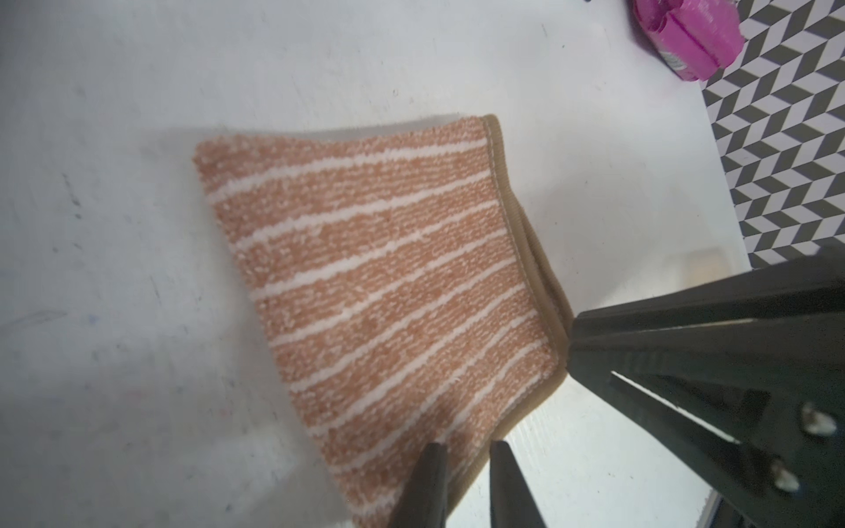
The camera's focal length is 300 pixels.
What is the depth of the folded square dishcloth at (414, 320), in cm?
11.3
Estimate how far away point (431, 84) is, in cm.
16.1
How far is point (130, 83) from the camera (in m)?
0.10
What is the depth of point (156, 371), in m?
0.09
